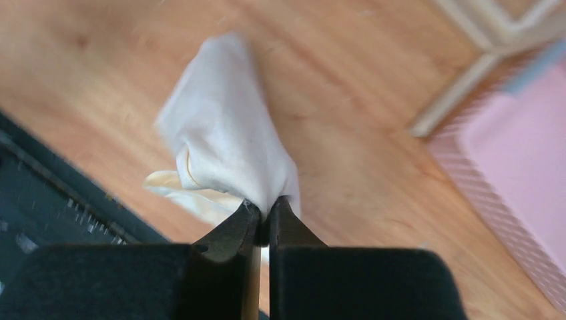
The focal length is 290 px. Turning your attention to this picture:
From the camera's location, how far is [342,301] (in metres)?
0.030

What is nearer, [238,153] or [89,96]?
[238,153]

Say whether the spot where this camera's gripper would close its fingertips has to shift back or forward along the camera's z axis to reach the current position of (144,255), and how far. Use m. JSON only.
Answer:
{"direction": "back", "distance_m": 0.116}

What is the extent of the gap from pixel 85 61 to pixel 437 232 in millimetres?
458

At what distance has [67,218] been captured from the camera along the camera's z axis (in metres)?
0.322

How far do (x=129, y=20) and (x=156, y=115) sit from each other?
0.113 meters

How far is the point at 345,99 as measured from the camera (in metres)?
0.337

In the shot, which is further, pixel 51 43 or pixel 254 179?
pixel 51 43

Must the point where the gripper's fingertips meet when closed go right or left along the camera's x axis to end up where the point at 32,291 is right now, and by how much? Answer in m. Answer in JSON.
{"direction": "left", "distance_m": 0.021}

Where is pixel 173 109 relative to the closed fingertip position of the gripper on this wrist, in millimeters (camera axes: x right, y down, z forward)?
(-111, -73, 164)

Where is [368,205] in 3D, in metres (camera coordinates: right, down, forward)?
(0.104, 0.056, 0.340)

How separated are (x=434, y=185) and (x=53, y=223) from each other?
0.444m

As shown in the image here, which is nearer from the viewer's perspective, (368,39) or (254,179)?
(254,179)

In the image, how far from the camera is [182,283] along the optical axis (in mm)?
34

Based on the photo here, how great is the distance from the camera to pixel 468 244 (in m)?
0.346

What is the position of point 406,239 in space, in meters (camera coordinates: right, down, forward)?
(0.152, 0.098, 0.343)

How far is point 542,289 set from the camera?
0.338 m

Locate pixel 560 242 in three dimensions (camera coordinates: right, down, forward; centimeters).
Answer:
(34.4, 10.3, 34.9)

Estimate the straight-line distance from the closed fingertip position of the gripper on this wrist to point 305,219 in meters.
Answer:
0.197

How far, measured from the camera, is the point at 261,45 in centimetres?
33.2

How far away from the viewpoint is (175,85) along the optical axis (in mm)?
327

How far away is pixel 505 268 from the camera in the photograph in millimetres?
349

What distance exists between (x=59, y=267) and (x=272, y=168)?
116mm

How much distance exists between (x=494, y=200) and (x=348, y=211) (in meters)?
0.146

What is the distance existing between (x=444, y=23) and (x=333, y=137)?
0.634 feet
